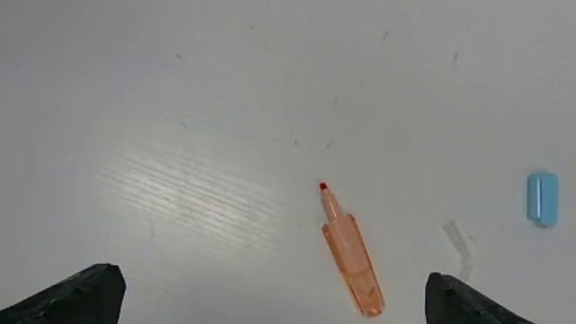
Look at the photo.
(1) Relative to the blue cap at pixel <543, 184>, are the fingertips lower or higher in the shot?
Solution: The fingertips are lower in the shot.
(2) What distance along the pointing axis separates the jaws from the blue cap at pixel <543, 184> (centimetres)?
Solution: About 24.2 centimeters, forward only.
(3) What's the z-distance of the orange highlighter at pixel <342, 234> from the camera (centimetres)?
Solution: Maybe 45.1 centimeters.
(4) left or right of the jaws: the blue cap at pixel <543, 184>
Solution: I'd say right.
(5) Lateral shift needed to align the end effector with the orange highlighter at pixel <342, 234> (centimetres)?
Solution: Maybe 4.4 centimeters right.
